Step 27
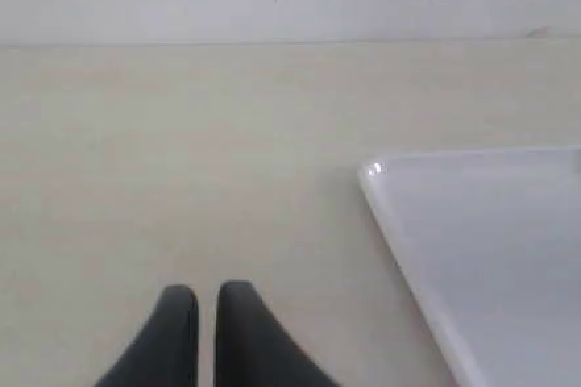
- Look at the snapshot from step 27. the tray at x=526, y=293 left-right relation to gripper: right
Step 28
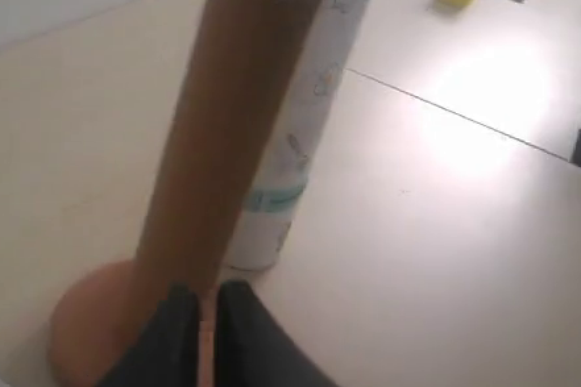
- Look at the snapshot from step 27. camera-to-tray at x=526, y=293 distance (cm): 37.0
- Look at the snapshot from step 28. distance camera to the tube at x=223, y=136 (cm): 30.6
